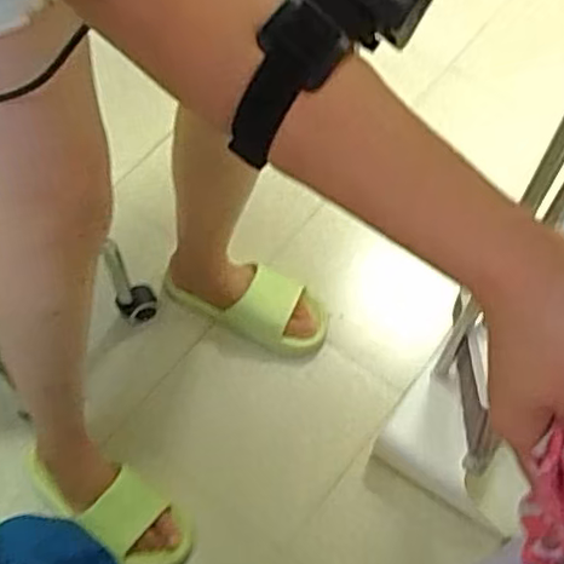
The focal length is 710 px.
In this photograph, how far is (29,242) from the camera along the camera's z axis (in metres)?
0.666

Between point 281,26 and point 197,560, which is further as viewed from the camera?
point 197,560

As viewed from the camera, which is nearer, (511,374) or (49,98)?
(511,374)

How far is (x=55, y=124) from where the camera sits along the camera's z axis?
61.6 centimetres

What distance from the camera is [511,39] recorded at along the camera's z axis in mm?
1558

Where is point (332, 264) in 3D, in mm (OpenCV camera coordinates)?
(81, -22, 1167)

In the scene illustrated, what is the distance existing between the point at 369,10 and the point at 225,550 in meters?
0.740

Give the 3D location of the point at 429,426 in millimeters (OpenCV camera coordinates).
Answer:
(195, 193, 922)

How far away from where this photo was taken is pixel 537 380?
33.0cm

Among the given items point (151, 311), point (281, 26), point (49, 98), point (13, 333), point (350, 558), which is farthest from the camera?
point (151, 311)

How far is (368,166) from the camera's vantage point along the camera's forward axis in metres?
0.340

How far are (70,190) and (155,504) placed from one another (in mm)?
467

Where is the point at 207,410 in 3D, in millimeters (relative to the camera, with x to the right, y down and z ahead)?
(-108, 190, 1015)

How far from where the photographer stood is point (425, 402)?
94.0 cm

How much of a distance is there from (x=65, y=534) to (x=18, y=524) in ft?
0.141

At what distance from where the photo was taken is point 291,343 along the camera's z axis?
1.031 m

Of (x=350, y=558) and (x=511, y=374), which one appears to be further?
(x=350, y=558)

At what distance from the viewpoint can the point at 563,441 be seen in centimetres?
33.7

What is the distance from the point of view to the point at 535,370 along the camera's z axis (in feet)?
1.076

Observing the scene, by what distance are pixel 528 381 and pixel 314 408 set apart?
695 mm

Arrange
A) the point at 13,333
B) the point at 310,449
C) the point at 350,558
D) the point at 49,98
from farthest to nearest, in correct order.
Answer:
the point at 310,449
the point at 350,558
the point at 13,333
the point at 49,98

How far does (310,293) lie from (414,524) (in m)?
0.383

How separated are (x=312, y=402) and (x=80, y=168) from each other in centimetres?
51.2
